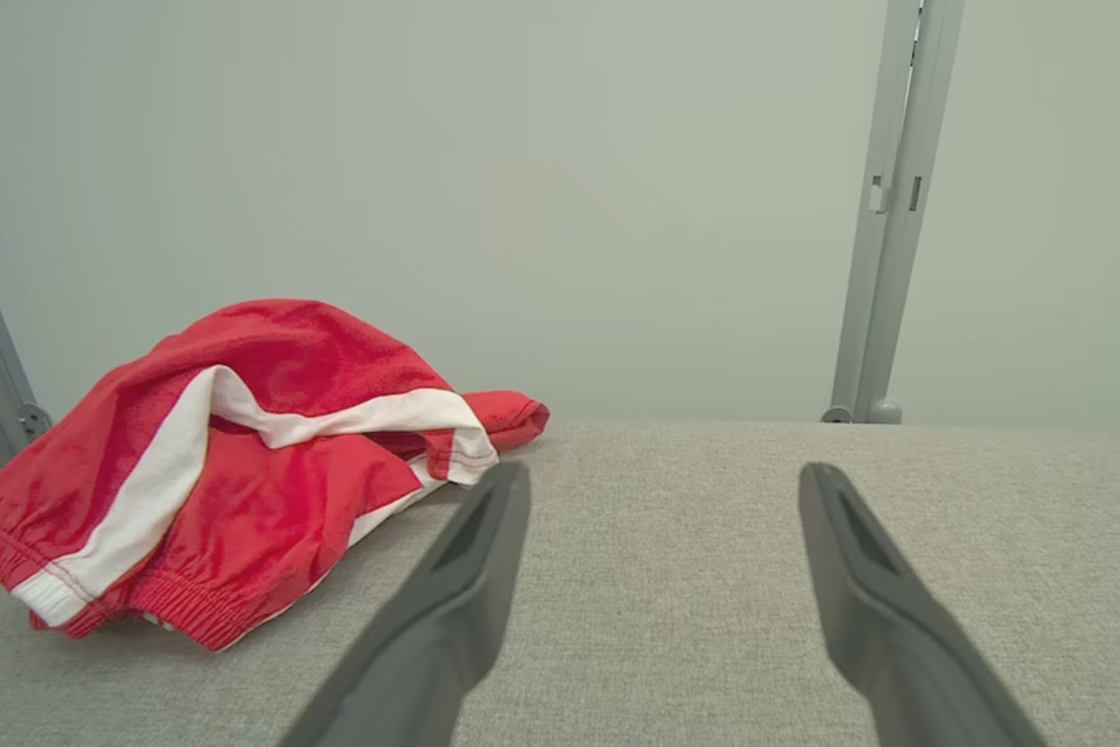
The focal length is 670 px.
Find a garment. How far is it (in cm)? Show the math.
Position in the image: (233, 471)
Edges: (25, 606), (412, 348)
Size in pixels = √((412 - 25)² + (606 - 348)²) = 465 px
Physical size ≈ 19.8 cm
Distance = focal length · physical size / size in pixels = 670 · 19.8 / 465 = 28.5 cm
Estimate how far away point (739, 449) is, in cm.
43.7
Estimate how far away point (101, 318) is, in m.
0.747
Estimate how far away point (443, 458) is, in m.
0.357
